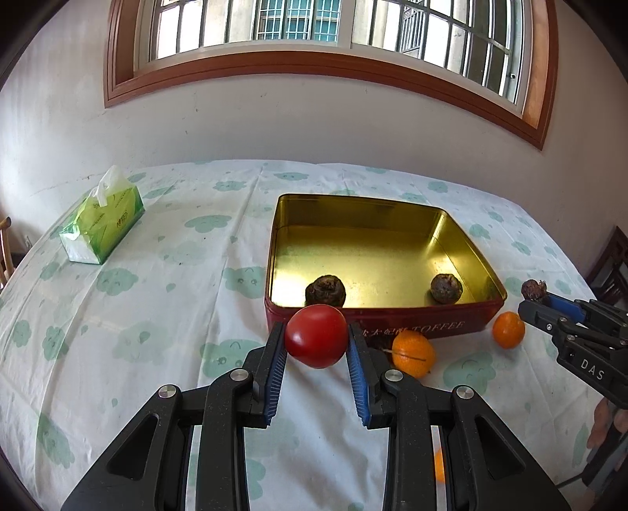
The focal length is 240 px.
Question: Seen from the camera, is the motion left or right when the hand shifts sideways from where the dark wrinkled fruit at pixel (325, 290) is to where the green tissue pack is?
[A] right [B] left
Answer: B

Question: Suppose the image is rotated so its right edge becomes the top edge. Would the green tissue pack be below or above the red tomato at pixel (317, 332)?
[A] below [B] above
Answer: A

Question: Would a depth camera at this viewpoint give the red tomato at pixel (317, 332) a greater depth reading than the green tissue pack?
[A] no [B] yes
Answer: A

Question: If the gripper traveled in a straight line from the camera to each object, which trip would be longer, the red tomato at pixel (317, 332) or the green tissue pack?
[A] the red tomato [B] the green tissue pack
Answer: B

